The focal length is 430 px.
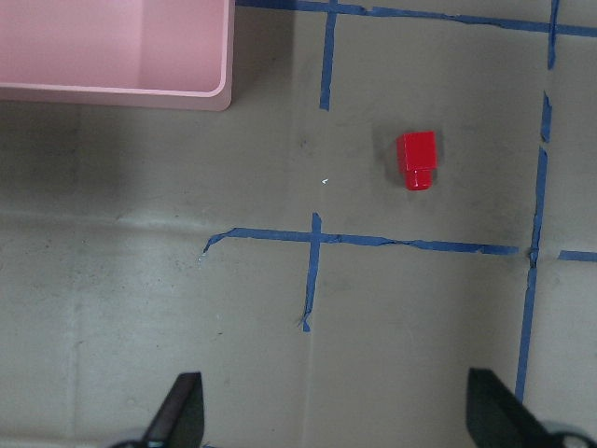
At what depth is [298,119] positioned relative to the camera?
0.453 meters

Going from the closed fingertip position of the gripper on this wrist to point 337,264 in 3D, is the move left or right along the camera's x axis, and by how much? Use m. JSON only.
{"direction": "right", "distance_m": 0.027}

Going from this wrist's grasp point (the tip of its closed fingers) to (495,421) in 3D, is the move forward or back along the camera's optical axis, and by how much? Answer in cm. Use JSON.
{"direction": "back", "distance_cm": 3.7}

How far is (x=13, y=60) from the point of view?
437 mm

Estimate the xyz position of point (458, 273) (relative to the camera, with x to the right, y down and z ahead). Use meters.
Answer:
(0.170, 0.054, 0.468)

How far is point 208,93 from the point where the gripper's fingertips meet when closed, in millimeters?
260

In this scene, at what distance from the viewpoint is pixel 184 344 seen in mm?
463

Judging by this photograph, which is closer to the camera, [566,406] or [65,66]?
[65,66]

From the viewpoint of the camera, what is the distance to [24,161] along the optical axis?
447mm

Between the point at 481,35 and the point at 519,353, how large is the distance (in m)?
0.345

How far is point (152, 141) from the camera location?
45.0cm

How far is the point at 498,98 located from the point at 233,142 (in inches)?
11.17

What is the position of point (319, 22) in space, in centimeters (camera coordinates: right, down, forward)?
(2.0, -20.8, 44.8)

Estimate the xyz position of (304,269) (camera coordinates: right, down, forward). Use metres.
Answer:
(0.004, 0.048, 0.463)

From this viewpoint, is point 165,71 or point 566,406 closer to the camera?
point 165,71

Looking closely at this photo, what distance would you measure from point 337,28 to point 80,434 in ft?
1.674

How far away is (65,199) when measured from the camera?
45.0cm

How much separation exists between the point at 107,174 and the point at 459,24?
0.399 meters

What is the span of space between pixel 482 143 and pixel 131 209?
0.376 metres

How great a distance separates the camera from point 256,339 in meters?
0.465

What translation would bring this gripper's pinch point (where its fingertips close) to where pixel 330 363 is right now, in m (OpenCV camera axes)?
(0.021, 0.093, 0.309)

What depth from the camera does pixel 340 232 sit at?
462 millimetres

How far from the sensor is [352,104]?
454mm

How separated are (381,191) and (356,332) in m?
0.154
